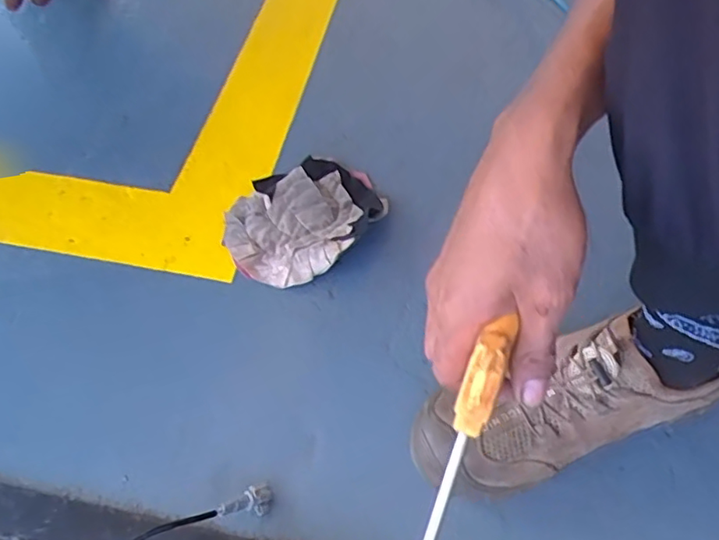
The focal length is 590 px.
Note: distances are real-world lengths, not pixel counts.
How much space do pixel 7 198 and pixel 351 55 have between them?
506 millimetres

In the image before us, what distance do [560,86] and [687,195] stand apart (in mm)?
86

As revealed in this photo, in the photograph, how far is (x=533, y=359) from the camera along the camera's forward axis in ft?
1.06

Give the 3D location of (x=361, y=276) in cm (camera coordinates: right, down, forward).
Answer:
(0.2, 0.7, 62.0)

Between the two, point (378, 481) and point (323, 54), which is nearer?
point (378, 481)

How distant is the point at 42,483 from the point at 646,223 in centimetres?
51.5

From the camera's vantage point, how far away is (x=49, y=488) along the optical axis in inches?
19.89

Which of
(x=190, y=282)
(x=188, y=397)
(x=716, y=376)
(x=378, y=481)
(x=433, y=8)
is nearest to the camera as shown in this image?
(x=716, y=376)

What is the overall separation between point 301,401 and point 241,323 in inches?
4.26

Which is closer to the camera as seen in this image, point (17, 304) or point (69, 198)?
point (17, 304)

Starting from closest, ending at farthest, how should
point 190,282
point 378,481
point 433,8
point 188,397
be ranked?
1. point 378,481
2. point 188,397
3. point 190,282
4. point 433,8

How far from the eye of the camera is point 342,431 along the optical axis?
1.725ft

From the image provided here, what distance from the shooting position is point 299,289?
610 mm

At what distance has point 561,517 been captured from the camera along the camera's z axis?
48.8 centimetres

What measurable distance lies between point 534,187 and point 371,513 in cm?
32.1

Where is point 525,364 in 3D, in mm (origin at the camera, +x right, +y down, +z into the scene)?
(92, 52, 327)

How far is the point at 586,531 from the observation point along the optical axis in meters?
0.49

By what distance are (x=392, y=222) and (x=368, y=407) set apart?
0.22 meters

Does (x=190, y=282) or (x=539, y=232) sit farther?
(x=190, y=282)

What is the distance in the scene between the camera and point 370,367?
0.56m

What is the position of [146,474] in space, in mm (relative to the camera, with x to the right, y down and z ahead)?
(-185, 178, 514)

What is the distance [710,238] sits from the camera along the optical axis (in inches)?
12.54

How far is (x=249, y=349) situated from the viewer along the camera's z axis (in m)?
0.57
